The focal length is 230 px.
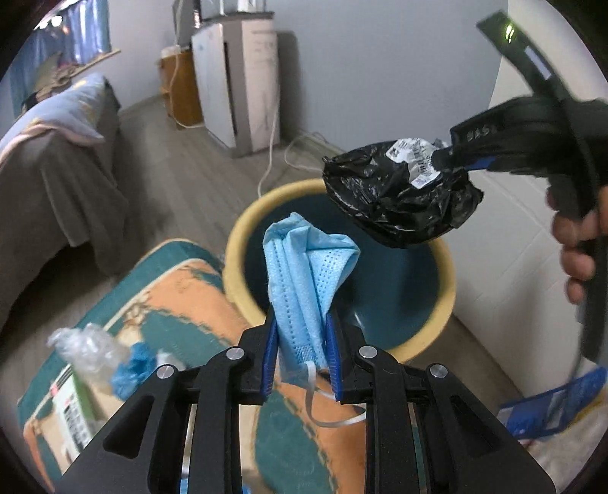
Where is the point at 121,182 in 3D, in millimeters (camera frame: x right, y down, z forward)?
(-856, -318, 808)

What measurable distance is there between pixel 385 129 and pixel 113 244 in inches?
33.88

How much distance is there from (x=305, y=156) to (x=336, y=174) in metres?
0.747

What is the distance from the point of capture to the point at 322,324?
0.102m

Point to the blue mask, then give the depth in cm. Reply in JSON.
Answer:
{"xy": [304, 281], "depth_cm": 11.0}

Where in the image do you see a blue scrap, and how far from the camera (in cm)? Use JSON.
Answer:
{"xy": [133, 364], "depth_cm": 14.7}

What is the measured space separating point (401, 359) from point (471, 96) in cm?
52.3

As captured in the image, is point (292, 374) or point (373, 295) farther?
point (373, 295)

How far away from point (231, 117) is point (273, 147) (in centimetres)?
24.0

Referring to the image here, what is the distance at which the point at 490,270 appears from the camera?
0.333 m

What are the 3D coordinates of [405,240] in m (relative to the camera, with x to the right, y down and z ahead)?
(0.075, -0.008, 0.163)

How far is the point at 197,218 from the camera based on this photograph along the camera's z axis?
648mm

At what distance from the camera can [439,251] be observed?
249 mm

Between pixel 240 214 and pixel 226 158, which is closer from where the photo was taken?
pixel 240 214

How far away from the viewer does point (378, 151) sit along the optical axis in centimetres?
17.4

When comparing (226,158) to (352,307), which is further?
(226,158)

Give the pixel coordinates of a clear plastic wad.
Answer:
[87,346]

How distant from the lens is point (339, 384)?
6.3 centimetres

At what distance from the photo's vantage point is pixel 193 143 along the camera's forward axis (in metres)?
0.989

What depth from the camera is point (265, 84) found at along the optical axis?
0.700 m
